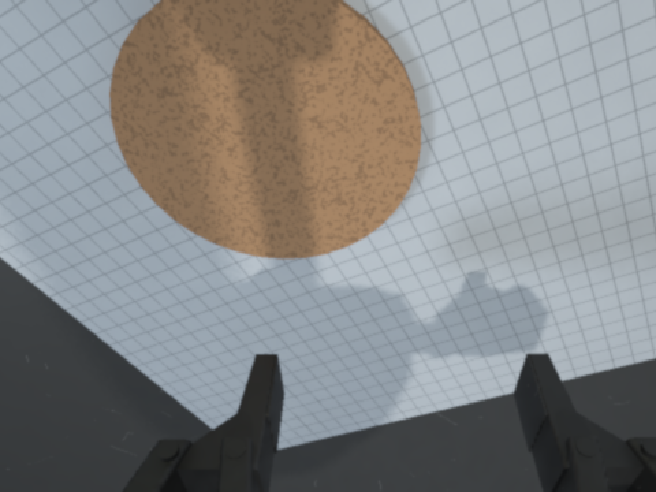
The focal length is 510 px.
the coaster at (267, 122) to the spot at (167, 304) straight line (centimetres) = 9.6
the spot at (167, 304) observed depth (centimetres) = 21.0
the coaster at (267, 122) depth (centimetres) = 15.0
